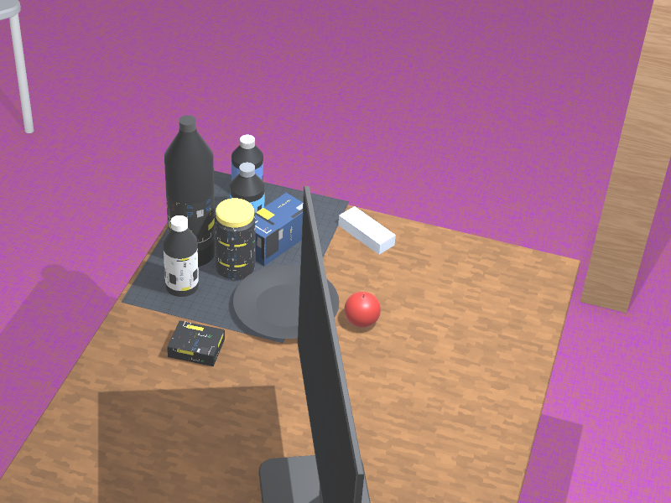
depth from camera for the box near <195, 343>
2.24 m.
quick q: the block near <366, 230> under 2 m from the cam? True or false?
False.
Could you estimate how far the bottle near <191, 185> is from the camera?
2.29 m.
Please determine how far apart the box near <195, 343> and the block near <366, 230> are.
0.44 m.
does the camera sit more than 1.6 m from the point at <197, 241>
True or false?
True.
I want to know how far the point at <483, 251> is from the bottle near <191, 185>.
0.60 m.
Need depth of the point at <340, 397> from the camera.
1.63 m.
